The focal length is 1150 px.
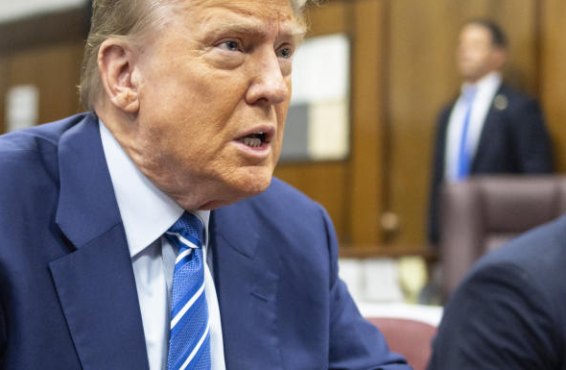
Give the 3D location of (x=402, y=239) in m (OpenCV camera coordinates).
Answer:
(0.68, 0.31, 6.54)

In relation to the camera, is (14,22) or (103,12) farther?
(14,22)

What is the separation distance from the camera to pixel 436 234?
6.05m

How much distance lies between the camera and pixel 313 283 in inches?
60.6

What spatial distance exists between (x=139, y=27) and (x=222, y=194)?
0.23 m

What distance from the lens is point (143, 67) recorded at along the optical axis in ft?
4.60

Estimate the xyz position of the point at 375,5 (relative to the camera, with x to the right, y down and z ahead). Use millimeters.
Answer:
(534, -1037, 6688)

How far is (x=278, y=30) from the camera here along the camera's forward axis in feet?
4.60

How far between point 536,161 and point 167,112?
4.56 m

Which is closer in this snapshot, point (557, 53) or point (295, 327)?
point (295, 327)

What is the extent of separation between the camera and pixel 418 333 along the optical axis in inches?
88.0

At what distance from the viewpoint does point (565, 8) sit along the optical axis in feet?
18.9

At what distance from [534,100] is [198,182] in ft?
15.2

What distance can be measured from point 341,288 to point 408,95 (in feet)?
16.4

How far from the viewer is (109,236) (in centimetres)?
135

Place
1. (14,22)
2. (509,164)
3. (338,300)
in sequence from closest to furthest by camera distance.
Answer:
(338,300), (509,164), (14,22)

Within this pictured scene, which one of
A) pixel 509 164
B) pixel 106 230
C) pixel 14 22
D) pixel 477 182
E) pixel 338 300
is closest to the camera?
pixel 106 230

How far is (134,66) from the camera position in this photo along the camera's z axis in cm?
141

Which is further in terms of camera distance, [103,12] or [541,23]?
[541,23]

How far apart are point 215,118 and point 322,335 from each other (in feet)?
1.09

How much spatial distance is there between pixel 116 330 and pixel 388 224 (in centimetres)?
535

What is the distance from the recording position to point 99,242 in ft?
4.40

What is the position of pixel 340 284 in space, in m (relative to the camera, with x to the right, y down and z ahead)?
(0.08, 0.14, 1.62)
